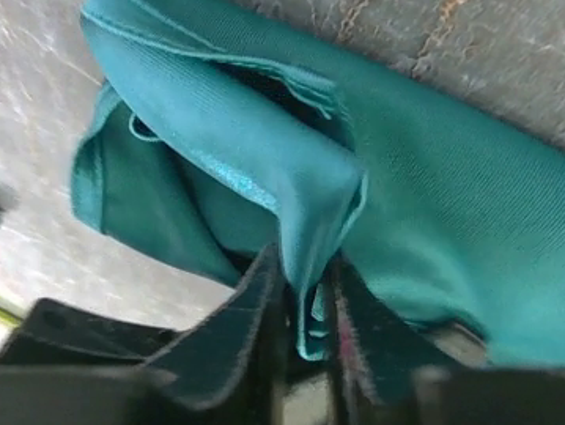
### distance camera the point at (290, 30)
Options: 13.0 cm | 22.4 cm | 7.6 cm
13.0 cm

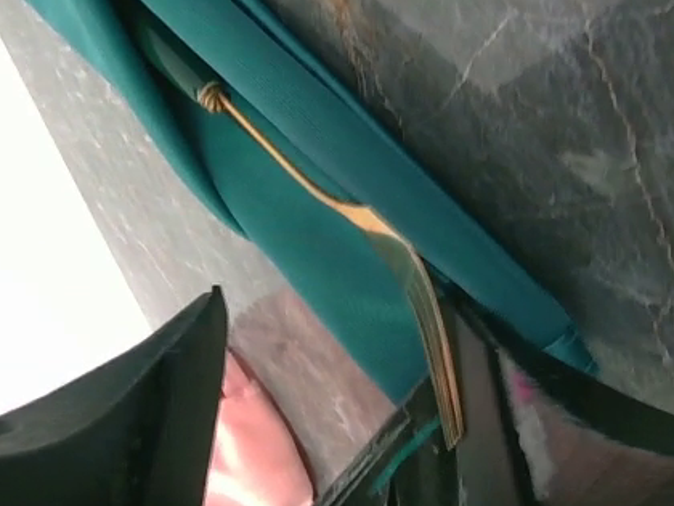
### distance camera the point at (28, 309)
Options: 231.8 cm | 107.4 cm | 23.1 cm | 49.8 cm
49.8 cm

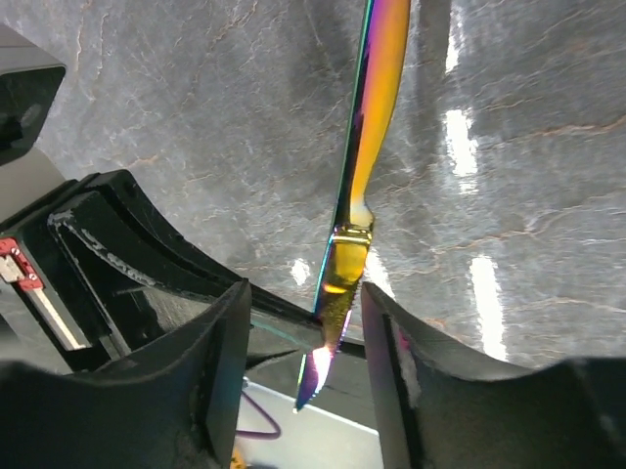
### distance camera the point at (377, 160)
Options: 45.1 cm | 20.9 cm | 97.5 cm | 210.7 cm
20.9 cm

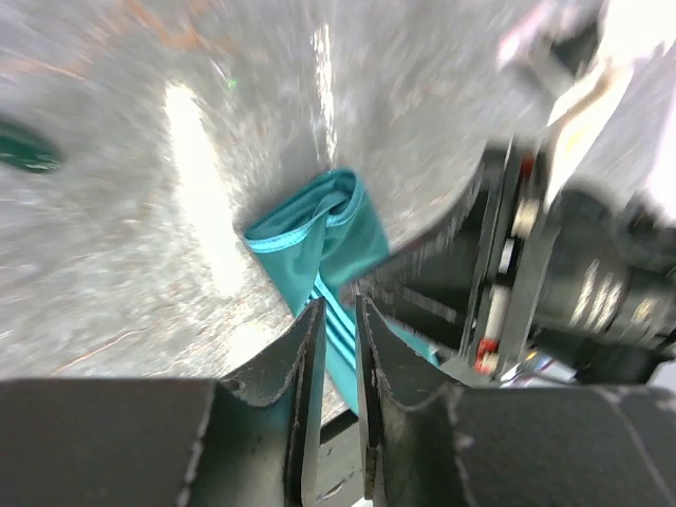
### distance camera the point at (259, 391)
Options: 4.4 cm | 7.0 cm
7.0 cm

